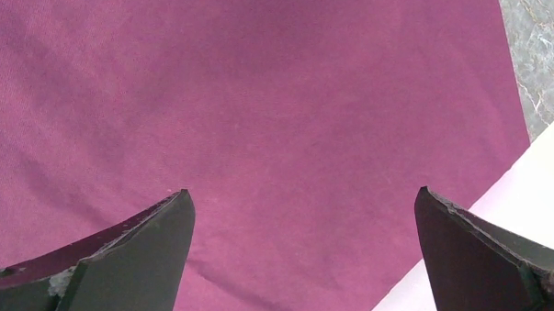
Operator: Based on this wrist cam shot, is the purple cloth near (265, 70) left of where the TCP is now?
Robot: yes
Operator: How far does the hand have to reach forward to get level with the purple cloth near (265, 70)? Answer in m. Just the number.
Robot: 0.111
